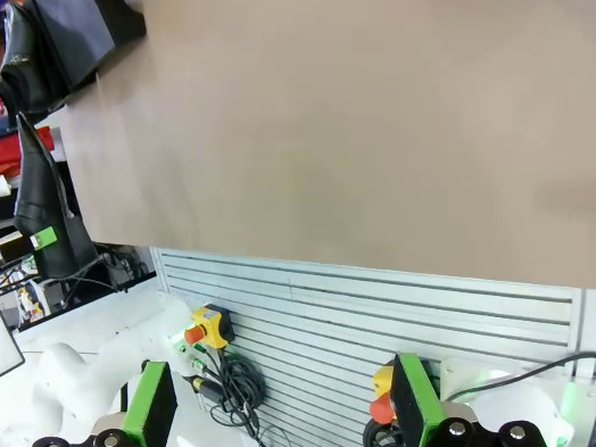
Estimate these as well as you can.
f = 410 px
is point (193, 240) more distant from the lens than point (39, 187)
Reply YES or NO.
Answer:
YES.
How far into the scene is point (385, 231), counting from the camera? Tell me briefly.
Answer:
0.410 meters.
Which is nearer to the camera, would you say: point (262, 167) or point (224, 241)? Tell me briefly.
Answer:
Point (262, 167), it seems.
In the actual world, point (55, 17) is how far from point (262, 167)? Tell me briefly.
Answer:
approx 0.511 meters
